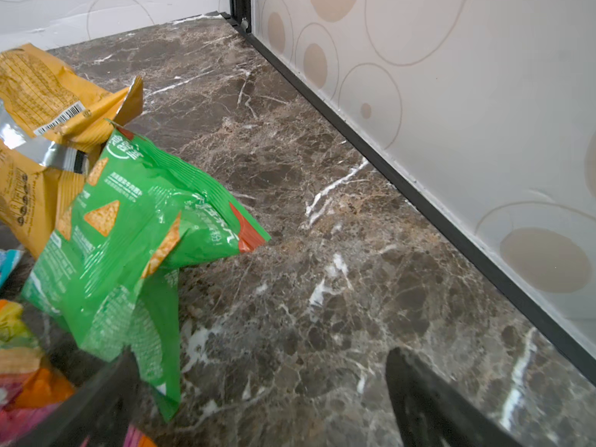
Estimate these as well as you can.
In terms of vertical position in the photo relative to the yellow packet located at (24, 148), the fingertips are further down.
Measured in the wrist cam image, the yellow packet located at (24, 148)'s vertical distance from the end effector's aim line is 4.6 centimetres up.
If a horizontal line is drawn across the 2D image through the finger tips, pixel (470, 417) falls below it.
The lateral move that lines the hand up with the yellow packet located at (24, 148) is 16.5 centimetres to the left.
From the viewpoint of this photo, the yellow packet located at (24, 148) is 17.9 centimetres away.
